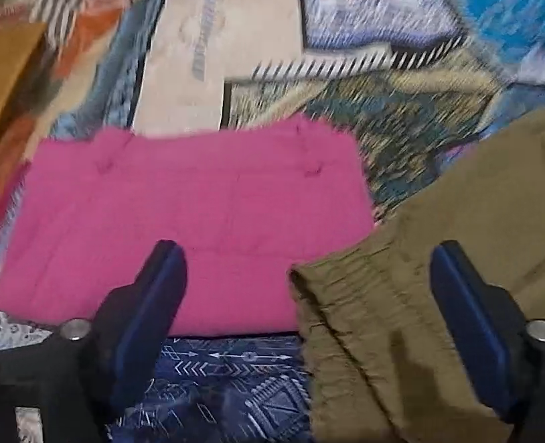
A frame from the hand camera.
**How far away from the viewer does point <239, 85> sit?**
approximately 36.2 cm

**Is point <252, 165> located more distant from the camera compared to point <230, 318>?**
yes

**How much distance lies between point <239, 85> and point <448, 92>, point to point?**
approximately 18.6 cm

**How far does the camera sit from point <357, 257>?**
approximately 20.1 cm

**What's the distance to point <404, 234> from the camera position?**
approximately 20.3 cm

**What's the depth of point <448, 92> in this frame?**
approximately 29.5 cm

